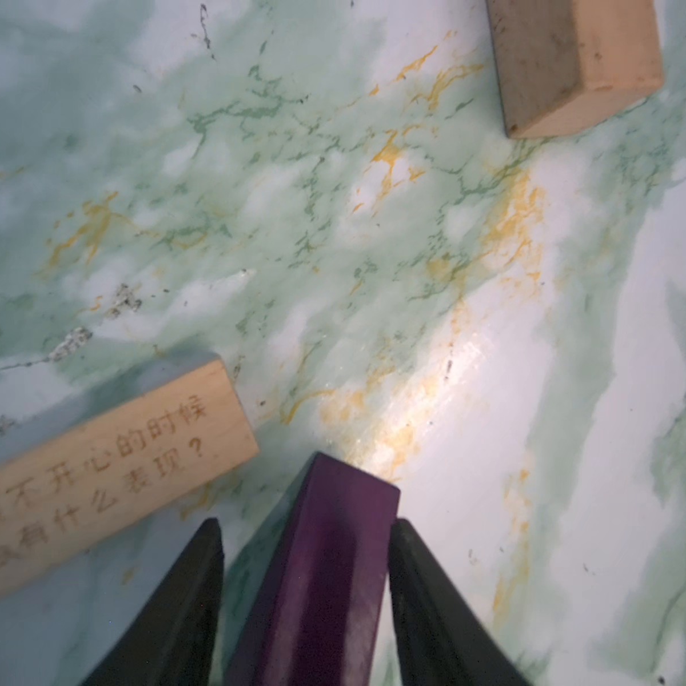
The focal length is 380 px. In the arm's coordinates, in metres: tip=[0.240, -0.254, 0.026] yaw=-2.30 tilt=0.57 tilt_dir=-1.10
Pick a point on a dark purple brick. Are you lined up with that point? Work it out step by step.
Dark purple brick: pixel (318, 570)
Spot straight below the gripper: (296, 533)
Offset right in the image ≈ 0.006 m
Offset up in the image ≈ -0.008 m
Image right, in the arm's axes = (cos(yaw), sin(yaw)) = (cos(-2.30), sin(-2.30)) = (-0.666, -0.746)
Image up, in the arm's axes = (-sin(yaw), cos(yaw)) = (0.746, -0.666)
Move = offset right × image right + offset up × image up = 0.006 × (-0.666, -0.746) + (-0.008) × (0.746, -0.666) = (-0.010, 0.001) m
Target = tip + move = (0.240, -0.254) + (-0.010, 0.001) = (0.230, -0.253) m
Distance to move = √((-0.010)² + 0.001²) = 0.010 m
Lined up (within 0.02 m)? 0.010 < 0.02, so yes
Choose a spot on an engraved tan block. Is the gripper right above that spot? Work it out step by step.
Engraved tan block: pixel (70, 487)
Spot straight below the gripper: (296, 533)
Offset right in the image ≈ -0.052 m
Offset up in the image ≈ 0.015 m
Image right, in the arm's axes = (cos(yaw), sin(yaw)) = (cos(-2.30), sin(-2.30)) = (-0.666, -0.746)
Image up, in the arm's axes = (-sin(yaw), cos(yaw)) = (0.746, -0.666)
Move = offset right × image right + offset up × image up = -0.052 × (-0.666, -0.746) + 0.015 × (0.746, -0.666) = (0.046, 0.029) m
Target = tip + move = (0.240, -0.254) + (0.046, 0.029) = (0.286, -0.225) m
Distance to move = √(0.046² + 0.029²) = 0.054 m
Lined up (within 0.02 m)? 0.054 ≥ 0.02, so no
